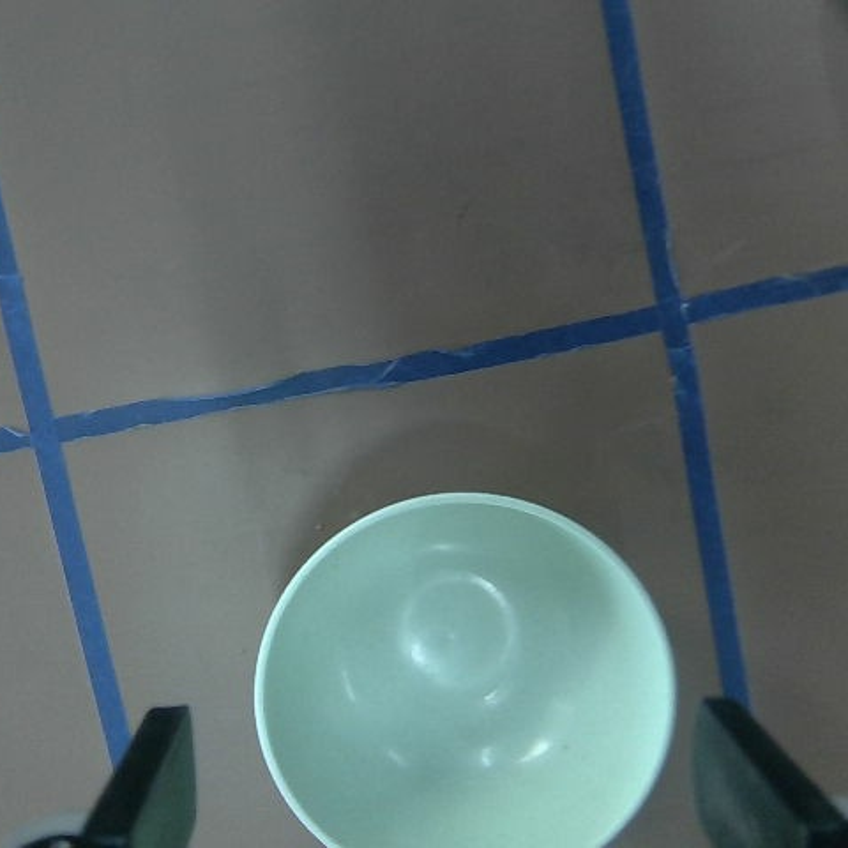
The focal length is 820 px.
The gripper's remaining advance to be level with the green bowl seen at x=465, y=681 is 15 centimetres.
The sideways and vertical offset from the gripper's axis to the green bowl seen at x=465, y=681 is 2 centimetres right and 6 centimetres down.
